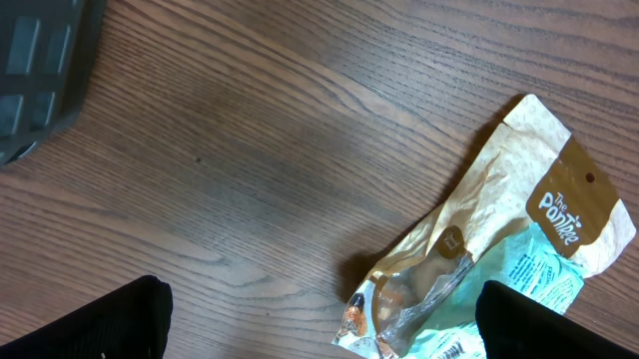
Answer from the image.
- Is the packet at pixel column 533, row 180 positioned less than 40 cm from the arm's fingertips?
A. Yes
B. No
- A
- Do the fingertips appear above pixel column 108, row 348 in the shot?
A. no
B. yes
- B
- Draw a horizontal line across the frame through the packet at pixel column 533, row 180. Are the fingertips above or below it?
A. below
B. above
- A
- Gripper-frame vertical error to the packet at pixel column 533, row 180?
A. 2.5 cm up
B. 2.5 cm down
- B
